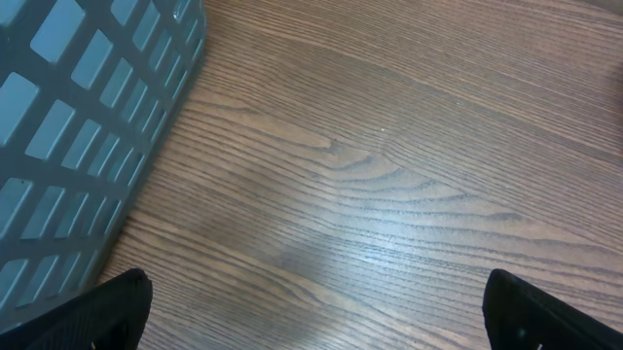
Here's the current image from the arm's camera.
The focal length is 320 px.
Q1. Am I right that the surface at (x=238, y=131) is closer to the camera than the surface at (x=156, y=36), or not?
A1. no

Q2. Am I right that the surface at (x=536, y=72) is closer to the camera than the surface at (x=104, y=299), or not?
A2. no

Q3. Compute the depth of the surface at (x=318, y=81) in camera coordinates.
A3. 30.4 centimeters

Q4. Is it more than 10 centimeters from the camera to the surface at (x=433, y=282)?
A4. yes

